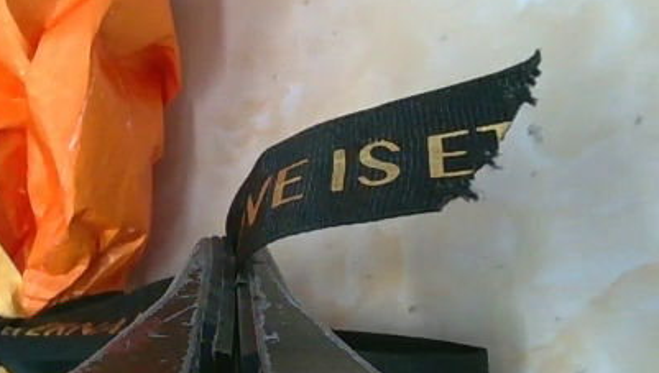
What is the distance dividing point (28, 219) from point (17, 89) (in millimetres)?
42

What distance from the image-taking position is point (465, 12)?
21.8 cm

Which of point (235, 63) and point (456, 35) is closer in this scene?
point (456, 35)

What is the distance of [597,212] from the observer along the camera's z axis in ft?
0.626

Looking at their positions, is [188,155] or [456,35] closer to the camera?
[456,35]

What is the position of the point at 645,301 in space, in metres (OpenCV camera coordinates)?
(0.076, 0.028, 0.182)

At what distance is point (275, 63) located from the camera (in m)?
0.251

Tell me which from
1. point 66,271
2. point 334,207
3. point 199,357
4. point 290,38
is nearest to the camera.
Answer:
point 199,357

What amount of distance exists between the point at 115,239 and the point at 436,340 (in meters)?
0.101

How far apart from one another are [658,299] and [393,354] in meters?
0.066

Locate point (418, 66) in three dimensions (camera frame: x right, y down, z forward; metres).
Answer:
(0.027, -0.037, 0.223)

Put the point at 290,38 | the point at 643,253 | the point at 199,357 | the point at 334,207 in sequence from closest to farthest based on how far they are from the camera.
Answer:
the point at 199,357
the point at 334,207
the point at 643,253
the point at 290,38

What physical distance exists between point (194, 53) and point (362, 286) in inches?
4.52

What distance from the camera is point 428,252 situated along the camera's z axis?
211 mm

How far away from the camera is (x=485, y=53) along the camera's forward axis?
0.213 m

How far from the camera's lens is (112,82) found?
0.685 ft

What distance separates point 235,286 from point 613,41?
133mm

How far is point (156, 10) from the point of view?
0.711 feet

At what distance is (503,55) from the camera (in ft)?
0.689

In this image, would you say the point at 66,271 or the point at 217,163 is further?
the point at 217,163

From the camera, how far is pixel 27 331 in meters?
0.207

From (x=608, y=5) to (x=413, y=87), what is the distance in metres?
0.058

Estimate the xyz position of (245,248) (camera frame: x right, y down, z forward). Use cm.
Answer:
(-1.6, 1.2, 13.4)
